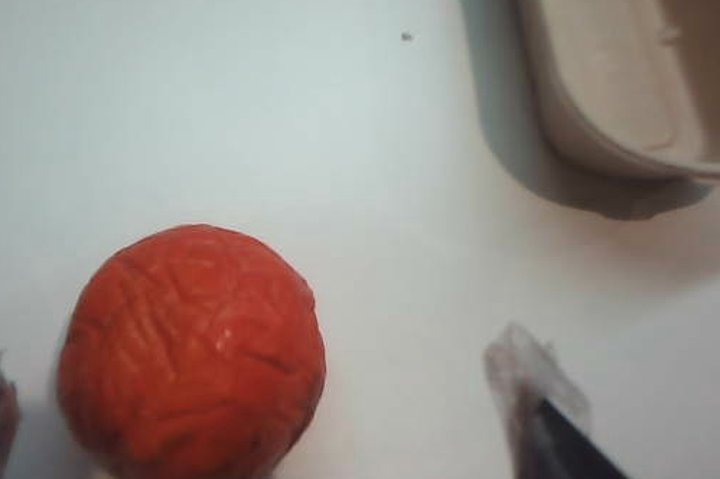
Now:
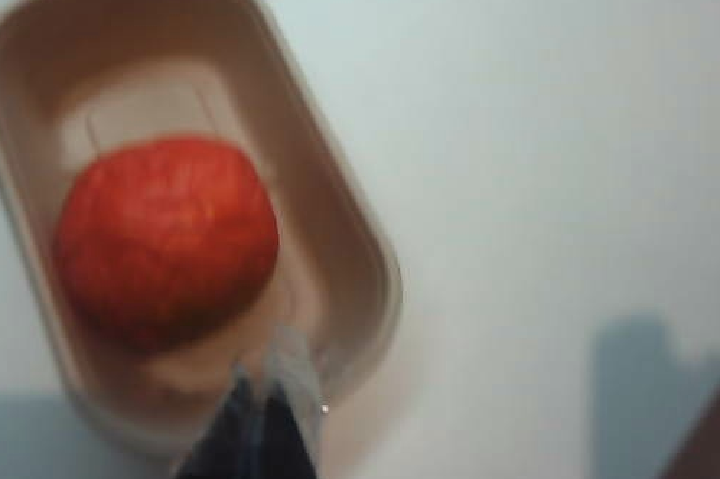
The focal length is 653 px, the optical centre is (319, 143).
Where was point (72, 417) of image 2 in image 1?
[485, 137]
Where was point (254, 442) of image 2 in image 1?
on the gripper
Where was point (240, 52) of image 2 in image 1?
out of view
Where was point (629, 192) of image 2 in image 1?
out of view
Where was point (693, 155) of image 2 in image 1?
out of view
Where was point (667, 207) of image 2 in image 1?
out of view
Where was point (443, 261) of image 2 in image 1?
out of view
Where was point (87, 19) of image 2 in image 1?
out of view
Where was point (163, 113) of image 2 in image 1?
out of view
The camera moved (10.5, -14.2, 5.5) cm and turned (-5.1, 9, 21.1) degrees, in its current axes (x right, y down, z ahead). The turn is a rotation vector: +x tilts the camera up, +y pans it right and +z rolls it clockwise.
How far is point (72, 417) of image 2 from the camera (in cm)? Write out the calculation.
Same point in image 1: (485, 137)
Lens distortion: small
Corrected for the turn = (485, 137) rotated by (5.1, -9, -21.1) degrees = (359, 41)
Shift in y = 41 - 417 = -376 px
Pixels from centre = 41 - 143 = -102 px
Depth = (focal length × move down - pixels from centre × move ahead) / shift = (653 × (-14.2) - (-102) × 5.5) / (-376) = (-9272.6 - (-561)) / (-376) = -8711.6 / (-376) = 23.2 cm
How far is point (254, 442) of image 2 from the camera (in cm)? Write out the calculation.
Same point in image 1: it moves with the camera, so can't triangulate
Depth by eye ≈ 8.6 cm
